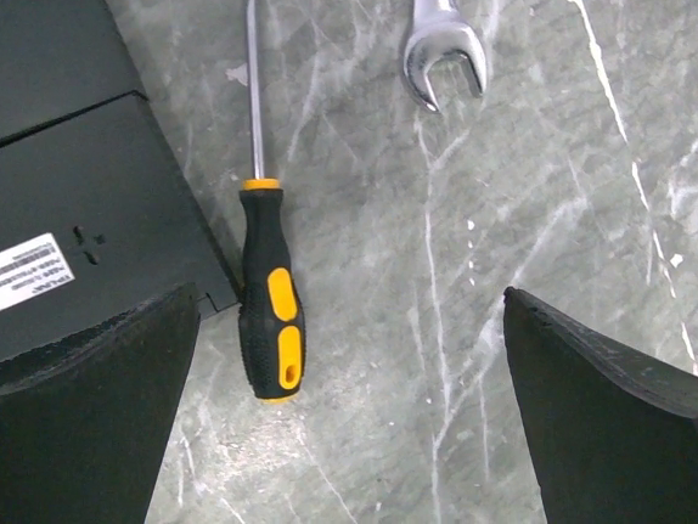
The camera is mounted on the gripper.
**Question:** If the arm was aimed at the silver wrench at (442, 34) but stopped at the black-and-yellow screwdriver at (274, 341), on which side of its target did it miss, left or right?
**Answer:** left

**Question:** If a cursor moved straight across the picture from left to right, would it pass the silver wrench at (442, 34) before the black-and-yellow screwdriver at (274, 341)?
**Answer:** no

**Question:** If you convert top-origin pixel y to y-up coordinates using y' = height - y, which has the larger y', the black-and-yellow screwdriver at (274, 341) or the silver wrench at (442, 34)?
**Answer:** the silver wrench

